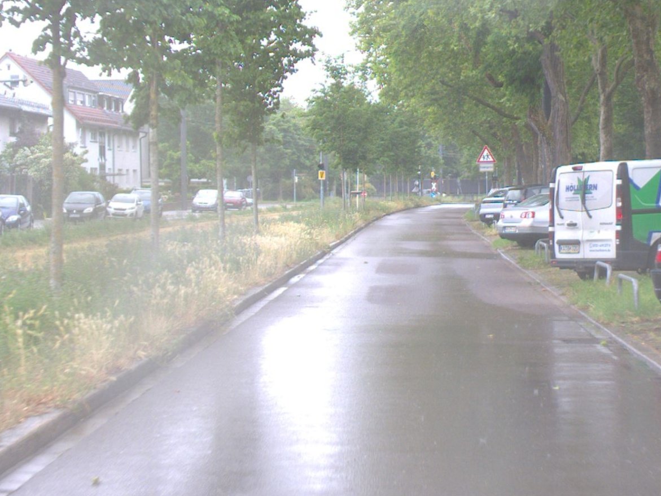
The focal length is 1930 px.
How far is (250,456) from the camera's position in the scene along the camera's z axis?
1079cm

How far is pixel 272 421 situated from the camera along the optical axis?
501 inches

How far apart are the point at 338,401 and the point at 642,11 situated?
2791cm

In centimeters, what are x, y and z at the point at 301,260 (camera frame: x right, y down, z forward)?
(-49, 21, 3264)

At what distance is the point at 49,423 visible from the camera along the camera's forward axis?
11.7 meters

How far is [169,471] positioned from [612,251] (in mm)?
20315

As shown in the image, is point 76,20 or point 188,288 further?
point 188,288

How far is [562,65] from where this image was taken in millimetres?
65203

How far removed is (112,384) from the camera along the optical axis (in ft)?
43.4

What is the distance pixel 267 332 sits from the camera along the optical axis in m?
20.3

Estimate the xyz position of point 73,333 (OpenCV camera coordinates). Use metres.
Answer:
(-2.02, 0.66, 15.28)

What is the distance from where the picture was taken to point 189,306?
19.3 meters

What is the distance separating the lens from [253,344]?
741 inches

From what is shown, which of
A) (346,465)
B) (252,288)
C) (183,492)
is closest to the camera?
(183,492)

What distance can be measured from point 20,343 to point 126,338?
2.01 meters

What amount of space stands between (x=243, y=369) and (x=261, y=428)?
4.01 meters

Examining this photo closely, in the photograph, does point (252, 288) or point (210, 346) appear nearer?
point (210, 346)

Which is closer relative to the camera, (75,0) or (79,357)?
(79,357)

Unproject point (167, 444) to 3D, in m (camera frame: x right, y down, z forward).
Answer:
(-0.96, 1.15, 11.53)

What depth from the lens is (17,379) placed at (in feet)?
42.1

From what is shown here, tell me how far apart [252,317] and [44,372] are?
8.02 metres

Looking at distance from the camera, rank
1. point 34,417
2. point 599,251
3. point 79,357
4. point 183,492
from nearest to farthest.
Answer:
point 183,492
point 34,417
point 79,357
point 599,251

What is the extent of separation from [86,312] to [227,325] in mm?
4973
